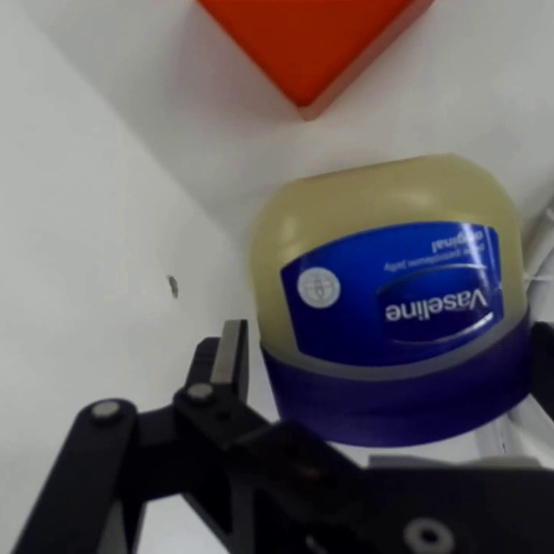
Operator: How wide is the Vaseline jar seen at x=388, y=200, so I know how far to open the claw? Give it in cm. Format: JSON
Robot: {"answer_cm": 7.0}
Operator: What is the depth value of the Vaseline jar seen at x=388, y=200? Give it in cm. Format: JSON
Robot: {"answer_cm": 12.6}
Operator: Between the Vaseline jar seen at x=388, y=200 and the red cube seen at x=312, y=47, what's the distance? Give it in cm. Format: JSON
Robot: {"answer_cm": 3.9}
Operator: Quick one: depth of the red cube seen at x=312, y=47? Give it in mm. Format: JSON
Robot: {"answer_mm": 106}
